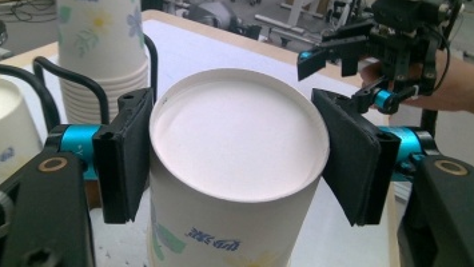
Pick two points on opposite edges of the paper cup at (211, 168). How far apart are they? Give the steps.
Actual span ≈ 4.7 cm
Opposite edges: (151, 168), (322, 168)
Apparent span = 322 − 151 = 171 px
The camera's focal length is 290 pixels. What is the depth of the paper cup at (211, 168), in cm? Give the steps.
Depth = focal length × actual span ÷ apparent span = 290 × 4.7 ÷ 171 = 8.0 cm
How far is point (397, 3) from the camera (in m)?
0.266
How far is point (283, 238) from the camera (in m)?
0.083
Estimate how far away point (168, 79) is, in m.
0.455
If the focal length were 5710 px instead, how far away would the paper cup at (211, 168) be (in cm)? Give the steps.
Depth = focal length × actual span ÷ apparent span = 5710 × 4.7 ÷ 171 = 156.9 cm
